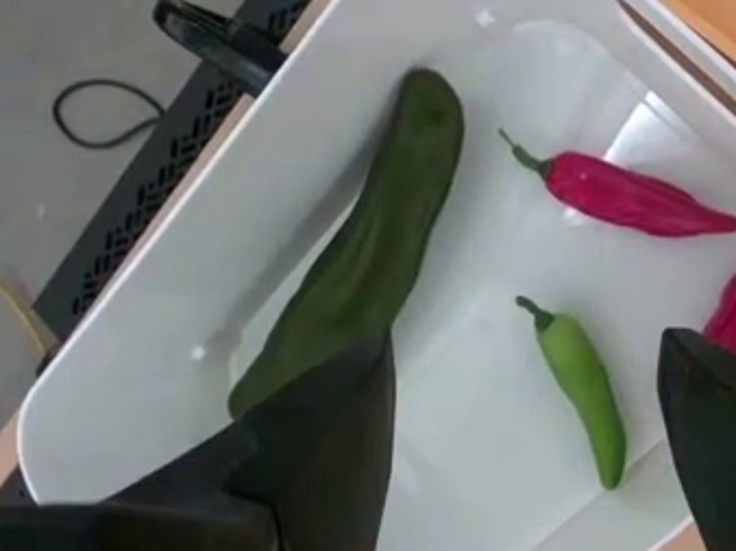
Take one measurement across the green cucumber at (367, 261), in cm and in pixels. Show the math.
Real span ≈ 2.8 cm
Opposite edges: (329, 241), (413, 287)
Span in the image = sqrt((413 - 329)^2 + (287 - 241)^2) = 96 px
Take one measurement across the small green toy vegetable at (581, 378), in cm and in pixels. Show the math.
Real span ≈ 5.3 cm
Opposite edges: (550, 311), (623, 469)
Span in the image = sqrt((623 - 550)^2 + (469 - 311)^2) = 174 px
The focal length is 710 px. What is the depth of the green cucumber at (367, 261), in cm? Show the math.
Distance from the camera = focal length * real span / span in the image = 710 * 2.8 / 96 = 20.7 cm
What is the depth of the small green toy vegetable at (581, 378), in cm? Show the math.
Distance from the camera = focal length * real span / span in the image = 710 * 5.3 / 174 = 21.6 cm
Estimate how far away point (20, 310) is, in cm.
139.5
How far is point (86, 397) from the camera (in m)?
0.193
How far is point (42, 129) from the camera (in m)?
1.331
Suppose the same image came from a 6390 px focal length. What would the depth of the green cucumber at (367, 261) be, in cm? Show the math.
Distance from the camera = focal length * real span / span in the image = 6390 * 2.8 / 96 = 186.4 cm
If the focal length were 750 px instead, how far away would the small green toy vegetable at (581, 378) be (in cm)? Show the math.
Distance from the camera = focal length * real span / span in the image = 750 * 5.3 / 174 = 22.8 cm
